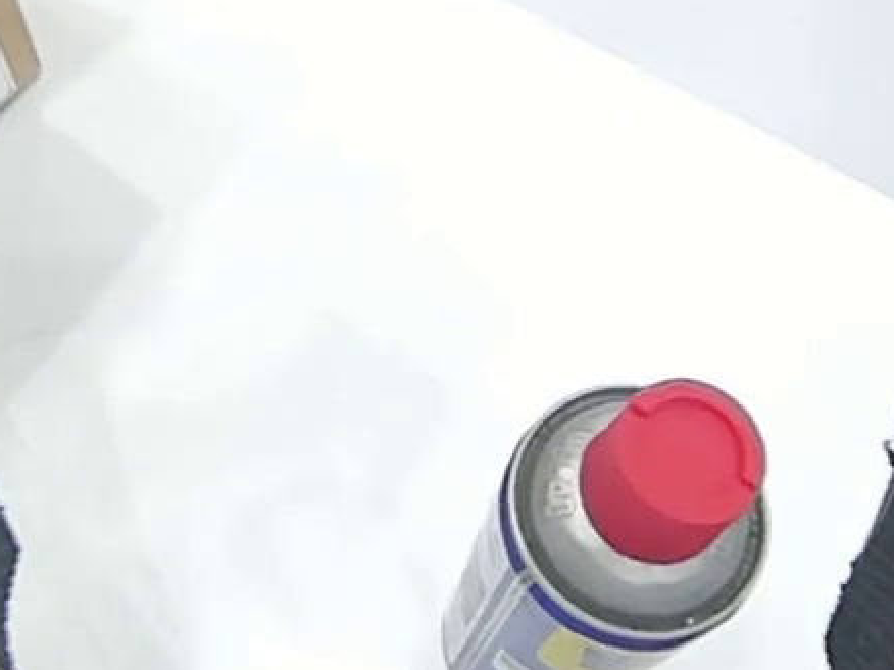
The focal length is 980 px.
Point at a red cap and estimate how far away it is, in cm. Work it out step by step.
Location: (678, 464)
Opposite edges: (605, 540), (740, 404)
Size in the image = sqrt((740 - 605)**2 + (540 - 404)**2) = 192 px
Physical size ~ 4.1 cm
Distance = focal length * physical size / size in the image = 980 * 4.1 / 192 = 20.9 cm
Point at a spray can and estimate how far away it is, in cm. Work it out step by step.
Location: (623, 532)
Opposite edges: (529, 429), (667, 654)
Size in the image = sqrt((667 - 529)**2 + (654 - 429)**2) = 264 px
Physical size ~ 6.1 cm
Distance = focal length * physical size / size in the image = 980 * 6.1 / 264 = 22.6 cm
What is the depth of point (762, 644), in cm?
37.4
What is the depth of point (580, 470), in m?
0.224
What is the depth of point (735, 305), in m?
0.445
